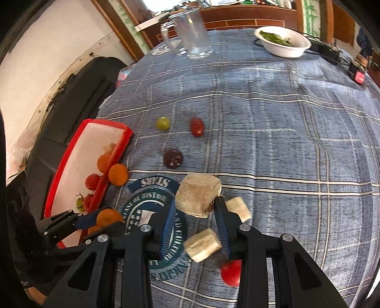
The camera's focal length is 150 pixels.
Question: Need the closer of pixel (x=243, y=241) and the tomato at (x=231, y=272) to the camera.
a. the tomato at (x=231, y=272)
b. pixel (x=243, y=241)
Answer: b

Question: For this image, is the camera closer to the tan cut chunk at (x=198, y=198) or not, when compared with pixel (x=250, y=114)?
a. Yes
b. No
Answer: a

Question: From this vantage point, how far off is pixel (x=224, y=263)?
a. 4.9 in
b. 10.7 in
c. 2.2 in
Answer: a

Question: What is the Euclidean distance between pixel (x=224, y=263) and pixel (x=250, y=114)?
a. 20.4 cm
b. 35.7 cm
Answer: a

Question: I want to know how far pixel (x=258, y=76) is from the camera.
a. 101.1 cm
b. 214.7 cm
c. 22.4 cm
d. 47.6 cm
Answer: c

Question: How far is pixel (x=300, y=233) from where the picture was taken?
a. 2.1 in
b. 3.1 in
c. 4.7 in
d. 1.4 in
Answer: c

